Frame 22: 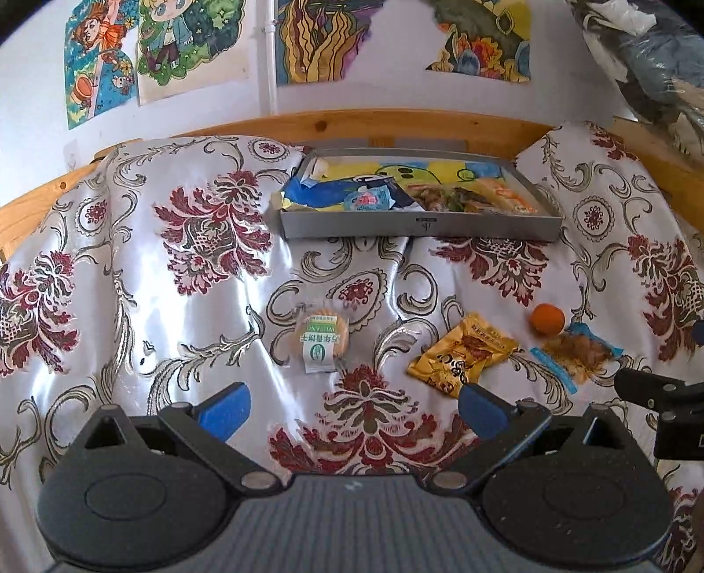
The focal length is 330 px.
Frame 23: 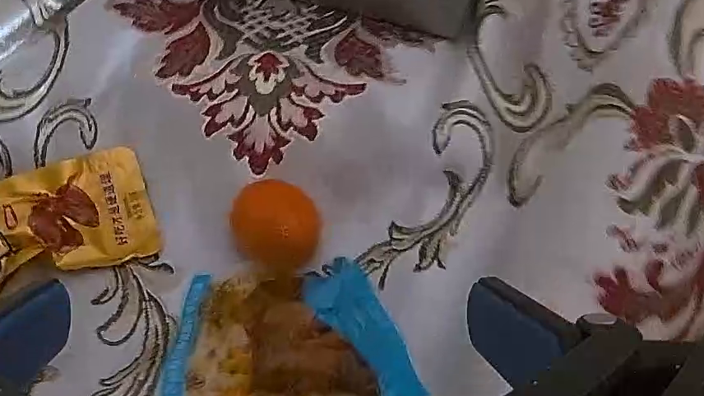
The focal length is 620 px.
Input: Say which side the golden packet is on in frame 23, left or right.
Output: left
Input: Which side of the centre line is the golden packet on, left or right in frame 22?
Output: right
